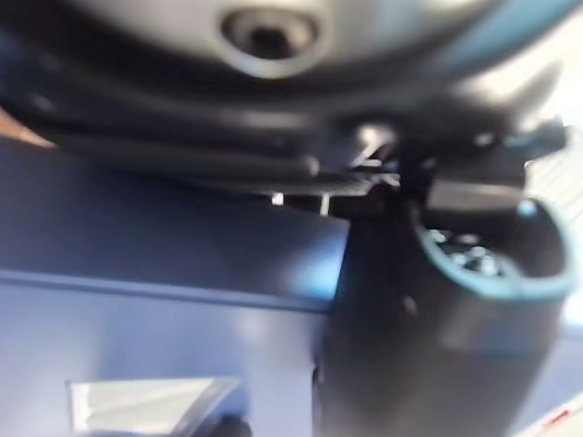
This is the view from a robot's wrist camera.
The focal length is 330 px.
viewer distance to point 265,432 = 0.111 meters
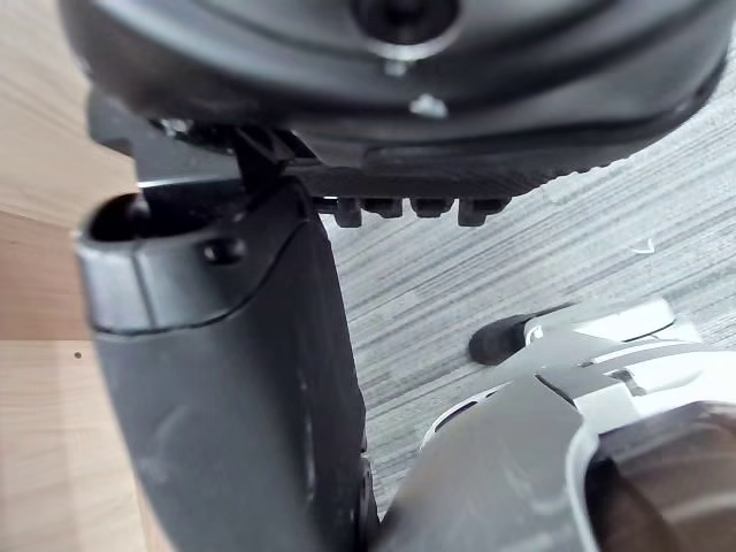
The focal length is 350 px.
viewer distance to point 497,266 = 0.575 meters
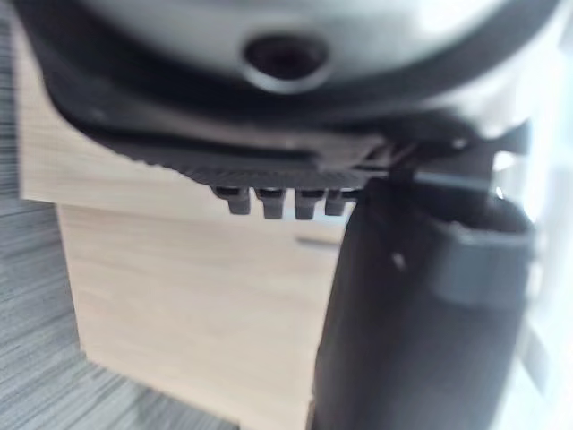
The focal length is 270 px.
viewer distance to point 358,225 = 0.064 meters
